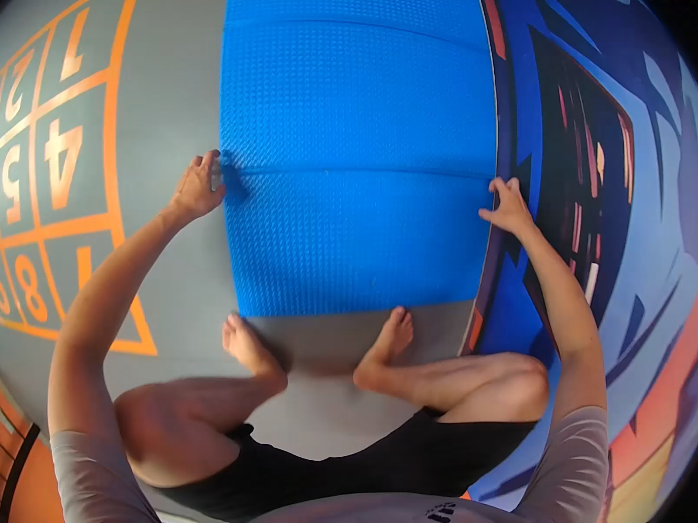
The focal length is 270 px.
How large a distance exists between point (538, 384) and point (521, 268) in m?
0.312

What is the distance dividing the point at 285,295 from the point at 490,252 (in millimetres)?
519

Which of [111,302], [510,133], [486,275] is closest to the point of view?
[111,302]

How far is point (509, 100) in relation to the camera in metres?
0.456

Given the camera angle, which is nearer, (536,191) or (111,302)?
(111,302)

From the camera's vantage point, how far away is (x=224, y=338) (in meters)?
0.585

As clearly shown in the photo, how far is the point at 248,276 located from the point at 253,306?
0.075m

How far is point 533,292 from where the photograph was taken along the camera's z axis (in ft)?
1.532

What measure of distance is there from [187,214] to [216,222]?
168mm

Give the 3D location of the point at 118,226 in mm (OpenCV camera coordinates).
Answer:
(-522, -85, 438)

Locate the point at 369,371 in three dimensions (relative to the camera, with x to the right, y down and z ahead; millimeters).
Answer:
(53, 264, 604)

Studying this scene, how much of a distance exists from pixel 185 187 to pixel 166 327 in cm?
38.4

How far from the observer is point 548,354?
0.395 metres

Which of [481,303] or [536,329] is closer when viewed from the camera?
[536,329]

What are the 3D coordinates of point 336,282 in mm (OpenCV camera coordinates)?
(-28, 46, 588)

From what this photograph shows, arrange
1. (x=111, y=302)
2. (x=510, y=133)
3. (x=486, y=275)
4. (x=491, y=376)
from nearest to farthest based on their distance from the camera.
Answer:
(x=111, y=302) < (x=491, y=376) < (x=510, y=133) < (x=486, y=275)

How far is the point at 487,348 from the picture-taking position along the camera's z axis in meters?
0.635

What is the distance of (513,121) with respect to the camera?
18.33 inches

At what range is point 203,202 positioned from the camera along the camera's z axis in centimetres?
35.6

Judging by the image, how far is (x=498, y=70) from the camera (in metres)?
0.452

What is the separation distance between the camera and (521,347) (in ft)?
1.594

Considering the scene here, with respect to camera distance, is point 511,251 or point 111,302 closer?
point 111,302

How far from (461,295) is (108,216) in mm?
915
